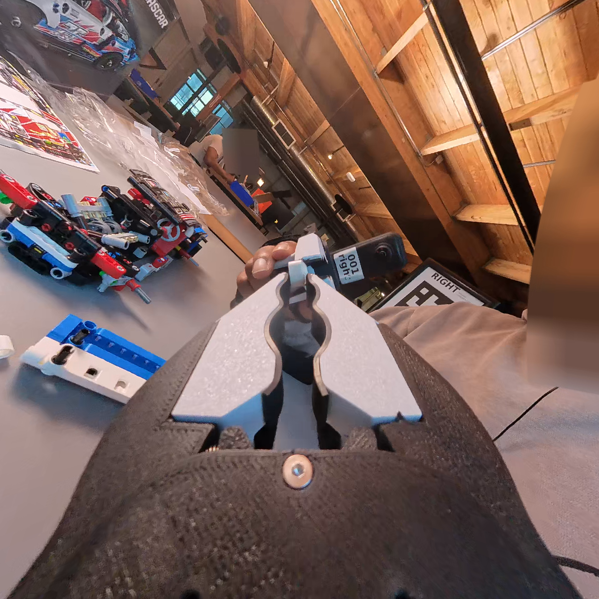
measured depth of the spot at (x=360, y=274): 12 inches
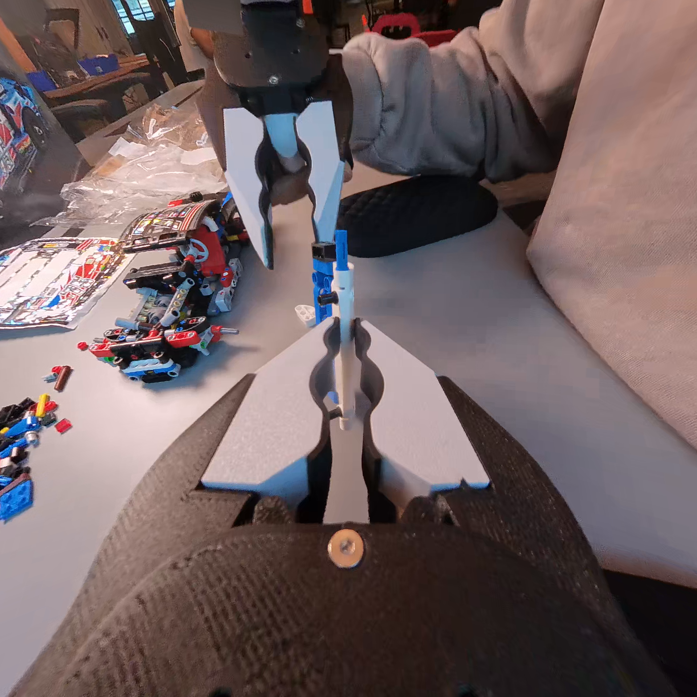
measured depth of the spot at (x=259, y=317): 11 inches
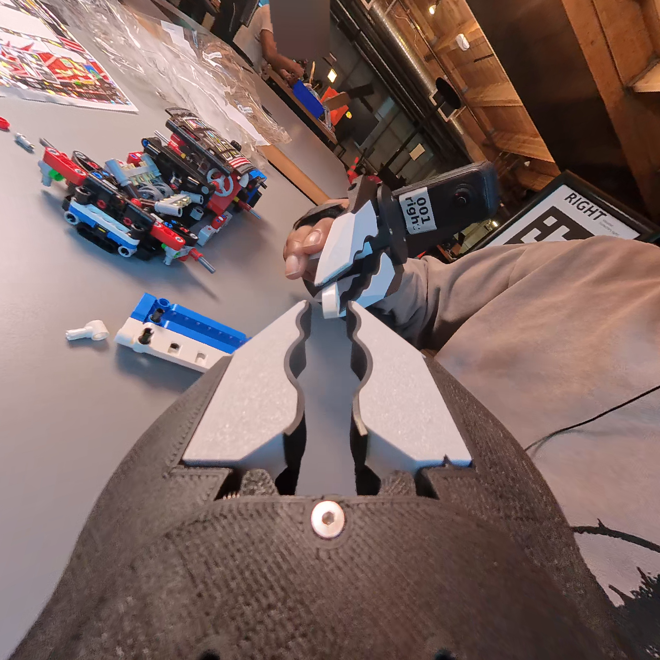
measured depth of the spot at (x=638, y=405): 8 inches
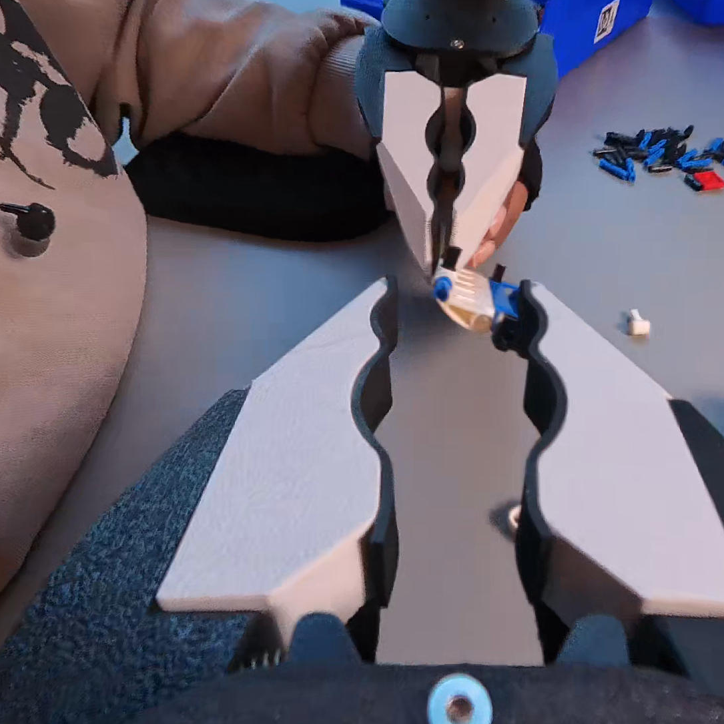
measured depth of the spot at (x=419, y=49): 9 inches
